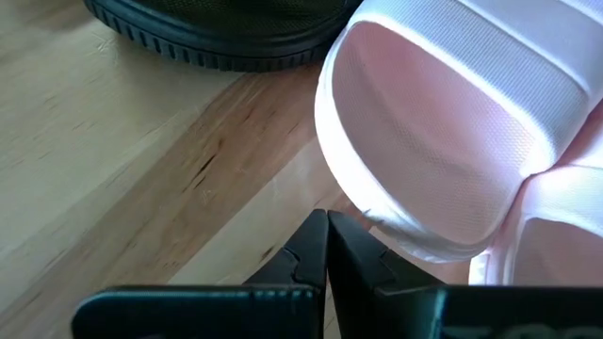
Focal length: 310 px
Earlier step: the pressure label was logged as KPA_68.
1. Estimate the distance that separates point (400, 320) and the point at pixel (226, 28). In cm, please.
The estimated distance from the point at pixel (226, 28) to point (400, 320) is 11.0 cm.
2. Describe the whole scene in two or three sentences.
A pair of pale pink slides lies at the right on a wooden surface with light and brown grain. Part of a dark shoe with a ridged black sole shows at the top. The black gripper reaches in from the bottom edge.
3. For point (142, 300) and point (66, 82), which is farther from the camera?
In this photo, of point (142, 300) and point (66, 82), the more distant one is point (66, 82).
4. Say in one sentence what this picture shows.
The picture shows footwear on a wooden surface, seen from above a black gripper.
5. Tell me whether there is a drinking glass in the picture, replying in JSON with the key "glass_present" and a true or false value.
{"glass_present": false}
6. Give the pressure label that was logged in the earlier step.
KPA_68
